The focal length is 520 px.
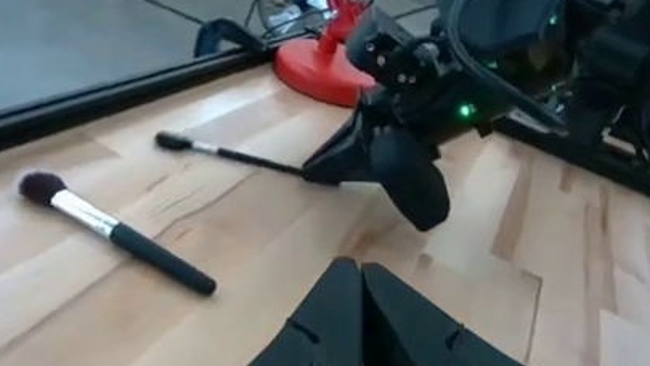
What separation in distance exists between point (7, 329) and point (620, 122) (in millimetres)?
637

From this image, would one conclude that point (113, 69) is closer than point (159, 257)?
No

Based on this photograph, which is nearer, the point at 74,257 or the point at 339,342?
the point at 339,342

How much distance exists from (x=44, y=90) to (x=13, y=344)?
209.1 cm

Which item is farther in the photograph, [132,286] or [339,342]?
[132,286]

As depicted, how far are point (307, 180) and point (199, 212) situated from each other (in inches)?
4.10

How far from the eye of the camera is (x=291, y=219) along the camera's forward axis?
1.221 ft

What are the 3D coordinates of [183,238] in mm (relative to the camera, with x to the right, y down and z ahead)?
(-89, 35, 324)

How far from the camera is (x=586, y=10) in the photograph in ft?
1.062

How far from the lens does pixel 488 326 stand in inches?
13.07

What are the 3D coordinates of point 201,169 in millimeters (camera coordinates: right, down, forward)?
(-94, -10, 395)

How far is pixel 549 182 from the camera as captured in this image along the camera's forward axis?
21.84 inches

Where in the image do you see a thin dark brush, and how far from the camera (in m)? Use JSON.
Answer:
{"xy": [233, 154], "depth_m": 0.421}

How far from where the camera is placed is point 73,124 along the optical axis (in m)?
0.393

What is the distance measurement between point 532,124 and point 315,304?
611mm

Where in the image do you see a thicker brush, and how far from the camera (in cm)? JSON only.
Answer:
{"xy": [114, 230], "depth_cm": 29.8}

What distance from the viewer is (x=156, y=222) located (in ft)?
1.081

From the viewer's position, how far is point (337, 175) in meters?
0.416

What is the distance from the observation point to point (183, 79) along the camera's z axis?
0.502 meters
